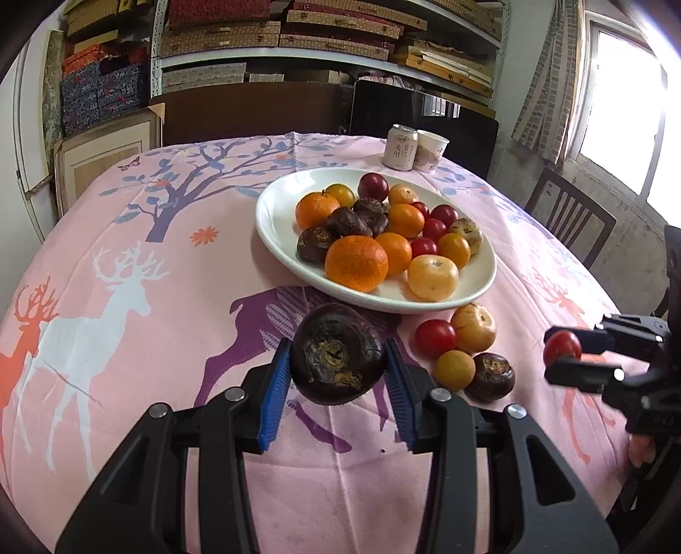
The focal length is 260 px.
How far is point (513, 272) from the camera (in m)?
0.28
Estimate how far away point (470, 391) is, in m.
0.16
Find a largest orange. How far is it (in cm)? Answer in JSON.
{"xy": [356, 262], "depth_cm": 18.1}
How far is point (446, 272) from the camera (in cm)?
19.6
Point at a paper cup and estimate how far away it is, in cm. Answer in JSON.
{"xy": [431, 147], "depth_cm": 46.9}
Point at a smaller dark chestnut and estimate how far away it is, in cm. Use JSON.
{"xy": [493, 382], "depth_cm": 15.0}
